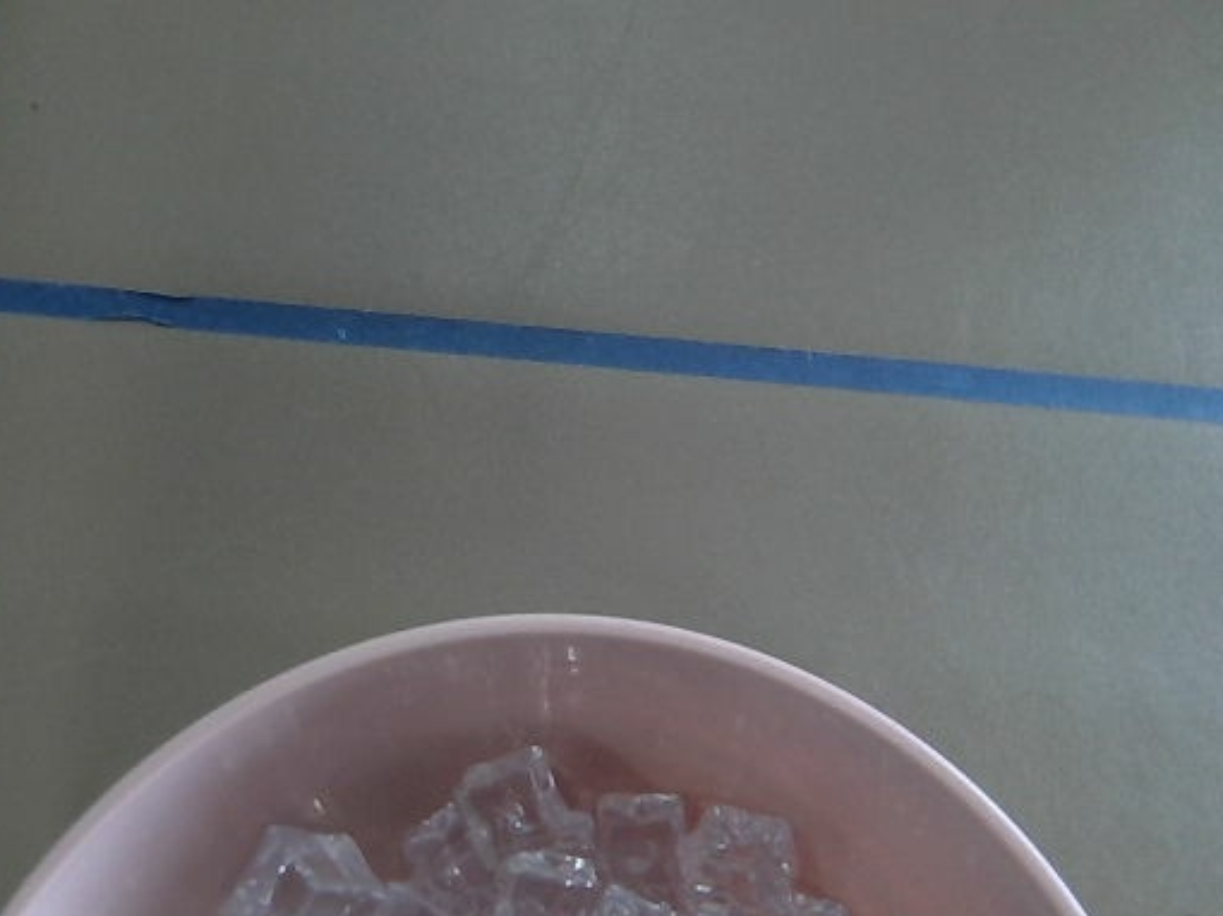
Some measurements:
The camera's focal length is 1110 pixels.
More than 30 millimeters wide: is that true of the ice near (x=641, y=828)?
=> No.
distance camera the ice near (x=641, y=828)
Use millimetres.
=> About 243 millimeters.
